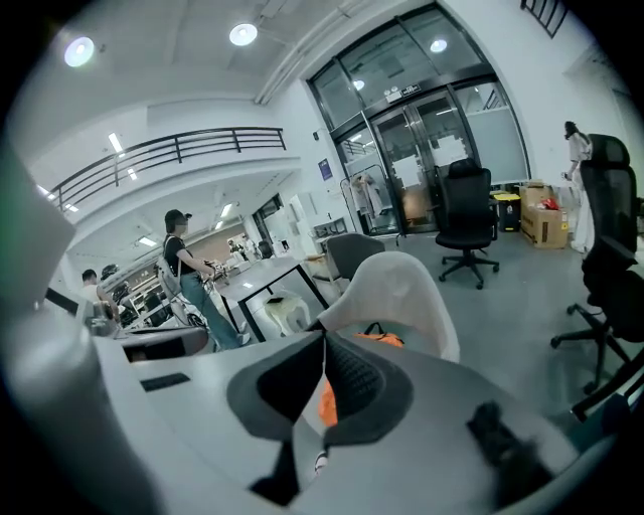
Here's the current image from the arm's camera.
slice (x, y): no slice in this image
